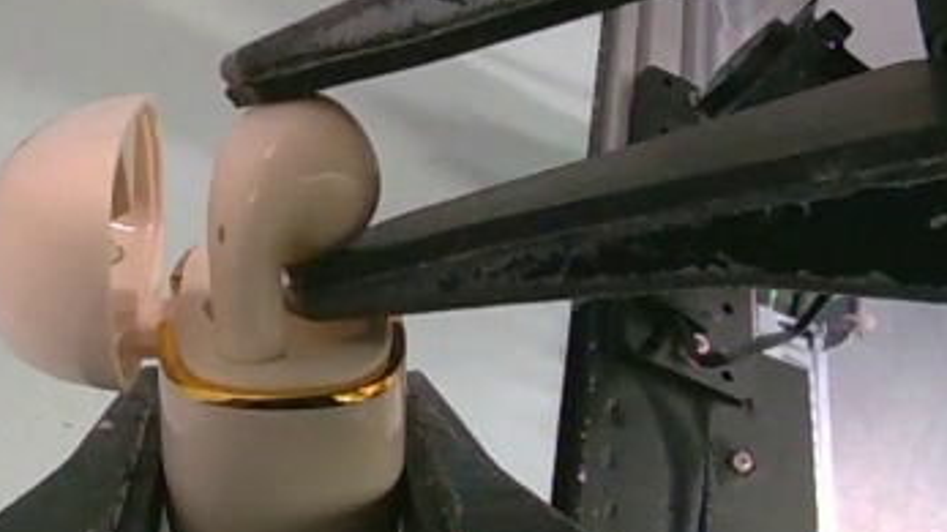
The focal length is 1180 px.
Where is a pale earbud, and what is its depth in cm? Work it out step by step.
Position in the image: (293, 184)
Edges: (211, 231), (361, 231)
Apparent size = 361 - 211 = 150 px
Real size ≈ 1.3 cm
Distance from the camera = focal length × real size / apparent size = 1180 × 1.3 / 150 = 10.2 cm
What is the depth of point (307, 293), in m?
0.104
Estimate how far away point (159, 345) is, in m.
0.102
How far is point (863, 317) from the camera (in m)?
0.602
